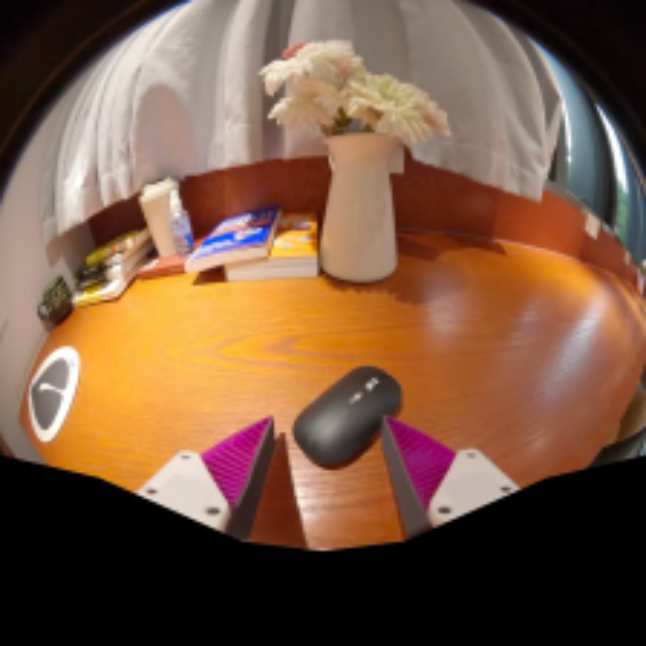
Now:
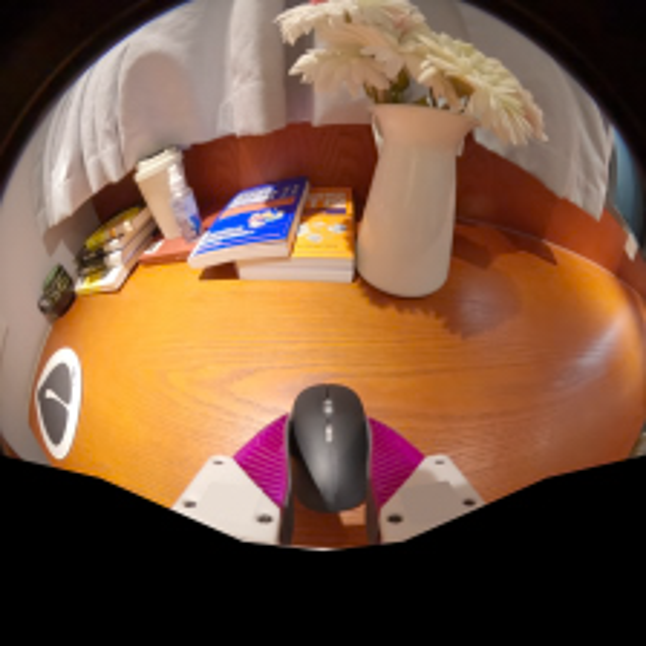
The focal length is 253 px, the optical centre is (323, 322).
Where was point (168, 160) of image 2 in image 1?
[169, 186]
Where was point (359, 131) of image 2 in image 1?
[318, 162]
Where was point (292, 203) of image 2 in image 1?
[268, 222]
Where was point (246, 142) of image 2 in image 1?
[231, 176]
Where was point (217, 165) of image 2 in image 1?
[206, 197]
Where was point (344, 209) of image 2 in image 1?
[310, 226]
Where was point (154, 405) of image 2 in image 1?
[152, 373]
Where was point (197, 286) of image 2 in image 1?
[191, 289]
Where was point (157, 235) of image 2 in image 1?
[153, 254]
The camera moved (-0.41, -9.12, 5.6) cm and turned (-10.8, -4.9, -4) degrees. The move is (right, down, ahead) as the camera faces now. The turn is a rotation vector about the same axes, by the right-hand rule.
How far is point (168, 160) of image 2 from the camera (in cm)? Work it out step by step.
In image 1: (169, 186)
Lens distortion: too large to triangulate
Depth ≈ 26.6 cm
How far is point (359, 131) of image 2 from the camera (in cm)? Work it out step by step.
In image 1: (318, 162)
Lens distortion: too large to triangulate
Depth ≈ 32.6 cm
